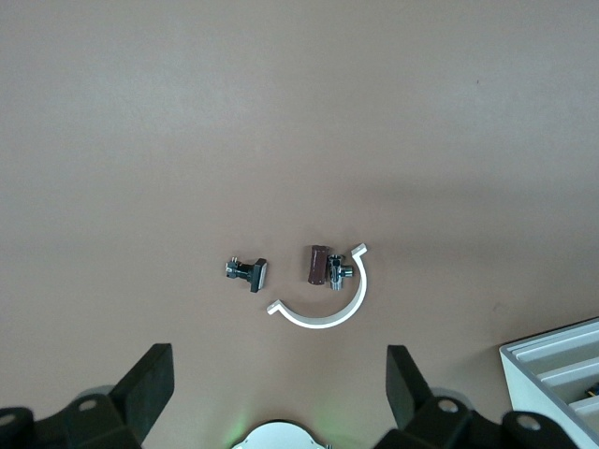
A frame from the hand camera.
sensor-to-spot at 186,176 distance: 57.6 centimetres
depth at the spot at 177,209: 58.9 centimetres
the spot at 69,58 camera range: 52.9 centimetres
straight-line distance the spot at 76,121 to the spot at 186,176: 18.4 centimetres
the spot at 297,369 z distance from camera: 66.7 centimetres
depth reading for the spot at 283,347: 65.5 centimetres
